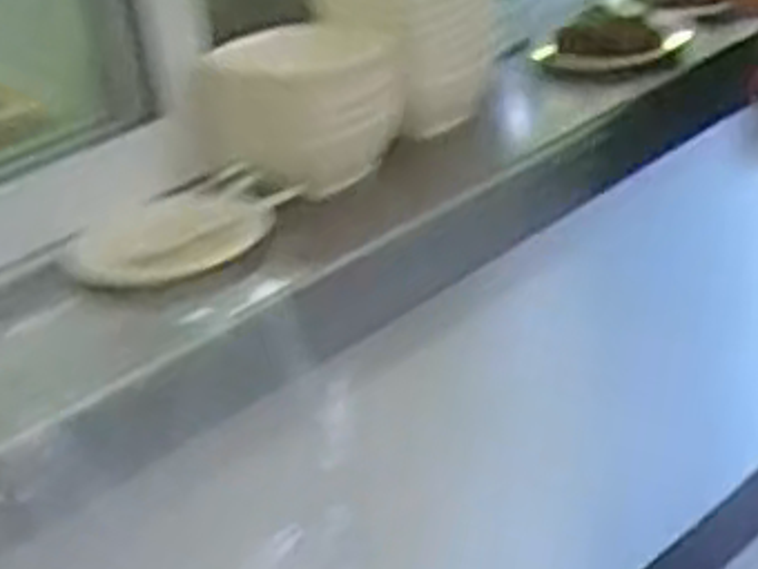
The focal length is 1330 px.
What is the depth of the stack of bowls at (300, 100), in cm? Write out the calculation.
Endpoints: (199, 111), (403, 111)
Real size ≈ 16.8 cm
Size in pixels = 403 - 199 = 204 px
Distance from the camera = focal length × real size / size in pixels = 1330 × 16.8 / 204 = 109.5 cm
